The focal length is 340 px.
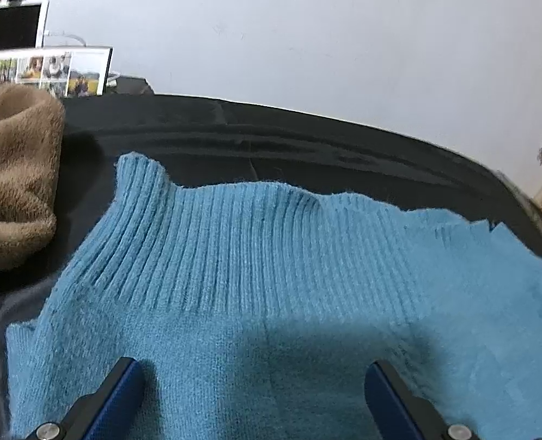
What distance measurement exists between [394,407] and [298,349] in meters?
0.053

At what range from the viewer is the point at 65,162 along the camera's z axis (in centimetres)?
19.9

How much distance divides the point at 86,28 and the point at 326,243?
91.1 centimetres

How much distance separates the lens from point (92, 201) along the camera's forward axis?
0.182 m

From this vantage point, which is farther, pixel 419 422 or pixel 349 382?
pixel 349 382

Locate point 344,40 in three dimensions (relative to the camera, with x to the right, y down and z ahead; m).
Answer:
(0.189, -0.469, 0.762)

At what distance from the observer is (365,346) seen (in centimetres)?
13.6

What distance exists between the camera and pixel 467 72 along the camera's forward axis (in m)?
0.781

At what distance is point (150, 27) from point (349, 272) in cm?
84.2

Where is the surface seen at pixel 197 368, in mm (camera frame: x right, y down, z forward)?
(-26, 52, 108)

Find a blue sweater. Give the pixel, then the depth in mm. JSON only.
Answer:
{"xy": [261, 295], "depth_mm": 138}

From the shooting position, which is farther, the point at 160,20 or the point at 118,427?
the point at 160,20

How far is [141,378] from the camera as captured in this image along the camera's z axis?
9.6 centimetres

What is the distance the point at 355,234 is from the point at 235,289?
82 mm

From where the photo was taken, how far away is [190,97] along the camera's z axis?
32.3cm

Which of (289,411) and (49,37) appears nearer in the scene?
(289,411)

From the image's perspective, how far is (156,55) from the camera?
2.539 feet

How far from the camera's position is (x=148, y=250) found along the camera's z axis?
137 millimetres

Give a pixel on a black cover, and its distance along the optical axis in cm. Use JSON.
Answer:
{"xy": [315, 142], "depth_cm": 32.2}
